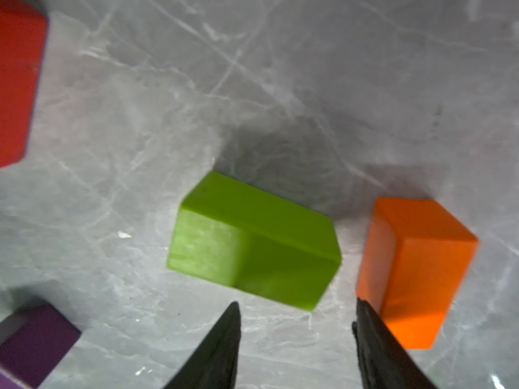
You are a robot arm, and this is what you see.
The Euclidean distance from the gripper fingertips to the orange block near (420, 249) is six centimetres.
